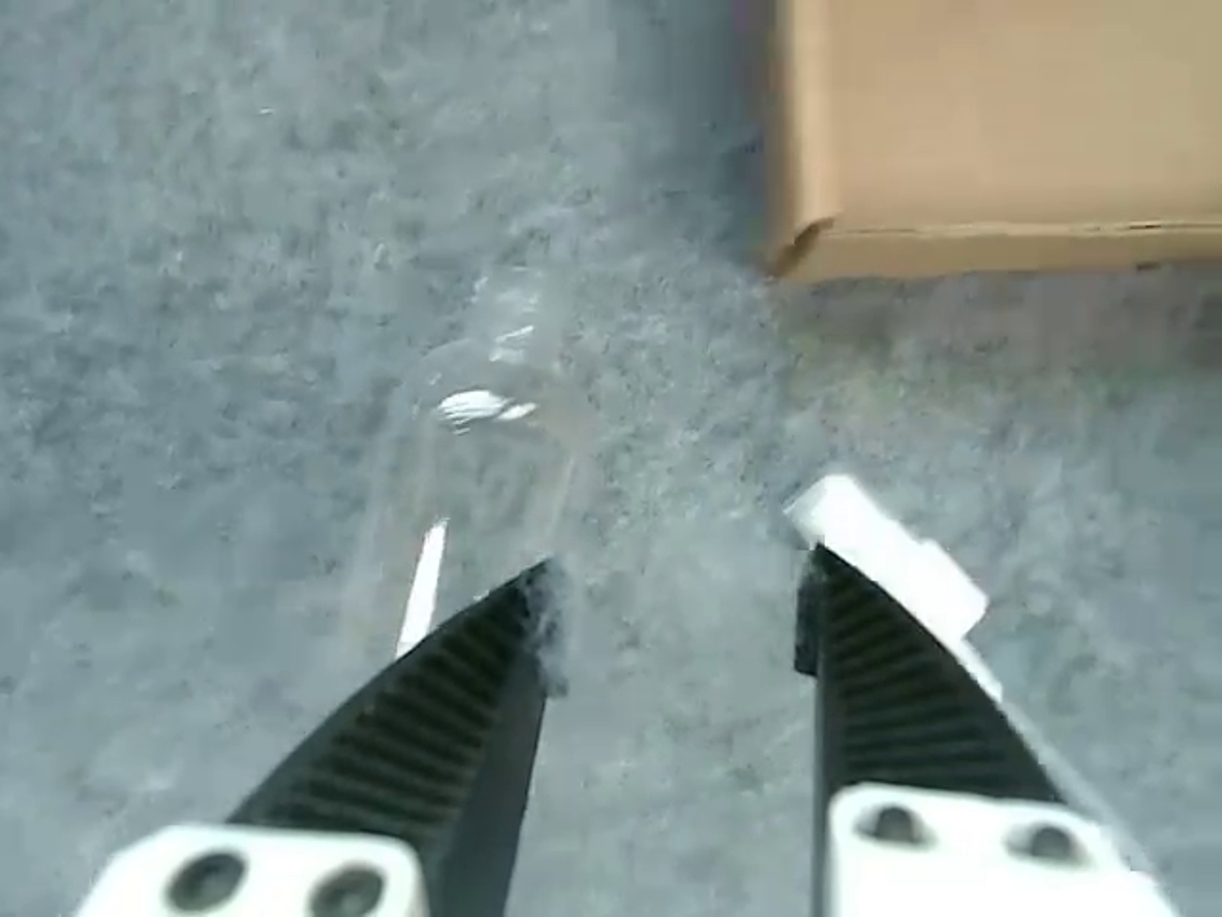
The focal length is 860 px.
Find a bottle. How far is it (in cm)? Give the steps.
Pixel: (485, 434)
Endpoints: (383, 442), (569, 492)
Size in pixels = √((569 − 383)² + (492 − 442)²) = 193 px
True size ≈ 4.3 cm
Depth = focal length × true size ÷ size in pixels = 860 × 4.3 ÷ 193 = 19.2 cm
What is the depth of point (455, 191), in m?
0.191
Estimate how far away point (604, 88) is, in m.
0.191
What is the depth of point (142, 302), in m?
0.192
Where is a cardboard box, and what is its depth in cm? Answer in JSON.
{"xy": [957, 134], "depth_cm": 18.8}
